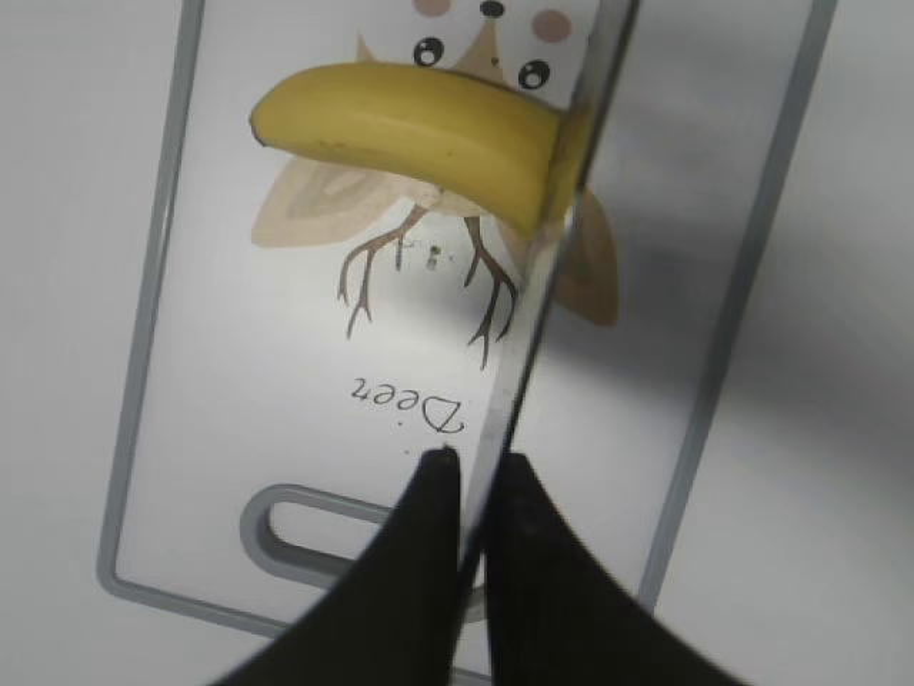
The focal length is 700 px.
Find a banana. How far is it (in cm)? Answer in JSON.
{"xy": [449, 129], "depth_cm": 21.9}
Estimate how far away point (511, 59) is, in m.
0.243
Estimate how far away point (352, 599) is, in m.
0.076
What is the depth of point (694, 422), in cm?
26.5
